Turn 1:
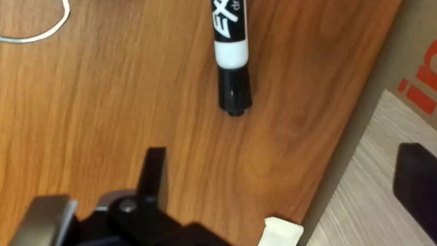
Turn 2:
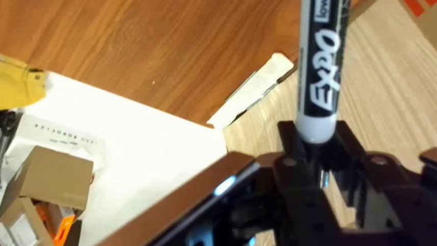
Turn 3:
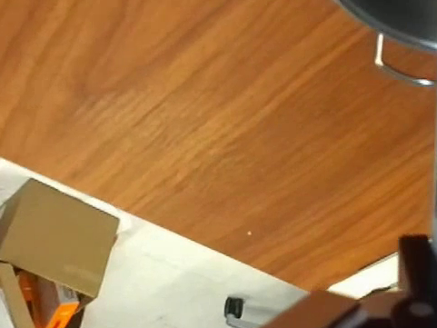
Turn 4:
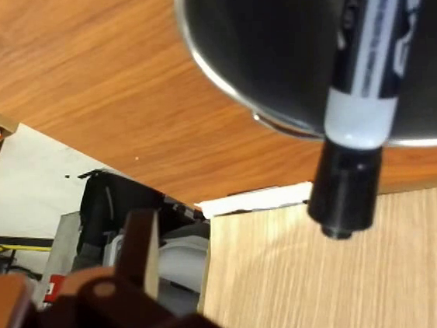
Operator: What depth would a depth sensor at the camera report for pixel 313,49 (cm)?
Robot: About 17.5 centimeters.
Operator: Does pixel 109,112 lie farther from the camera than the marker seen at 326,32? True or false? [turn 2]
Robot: True.
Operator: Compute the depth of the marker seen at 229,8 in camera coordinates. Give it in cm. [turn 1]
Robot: About 19.4 centimeters.
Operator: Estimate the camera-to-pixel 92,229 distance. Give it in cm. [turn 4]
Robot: About 218.8 centimeters.
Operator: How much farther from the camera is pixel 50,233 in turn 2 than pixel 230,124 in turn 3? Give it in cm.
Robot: 107.8 centimeters.
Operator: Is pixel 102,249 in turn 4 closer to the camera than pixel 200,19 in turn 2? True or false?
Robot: False.
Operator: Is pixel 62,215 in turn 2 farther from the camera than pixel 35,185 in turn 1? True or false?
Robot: True.
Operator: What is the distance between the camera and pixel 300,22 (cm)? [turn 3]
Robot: About 25.3 centimeters.
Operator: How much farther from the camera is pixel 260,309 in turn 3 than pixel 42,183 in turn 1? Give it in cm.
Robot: 179.7 centimeters.
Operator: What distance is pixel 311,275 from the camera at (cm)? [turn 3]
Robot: About 41.0 centimeters.
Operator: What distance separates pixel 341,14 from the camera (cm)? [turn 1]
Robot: About 21.0 centimeters.
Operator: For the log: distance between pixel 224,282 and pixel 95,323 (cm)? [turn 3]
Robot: About 60.6 centimeters.
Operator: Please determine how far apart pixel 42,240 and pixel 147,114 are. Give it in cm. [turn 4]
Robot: About 357.9 centimeters.
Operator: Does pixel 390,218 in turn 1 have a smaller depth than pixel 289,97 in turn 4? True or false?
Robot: False.
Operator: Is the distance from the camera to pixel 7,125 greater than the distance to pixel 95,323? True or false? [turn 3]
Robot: False.
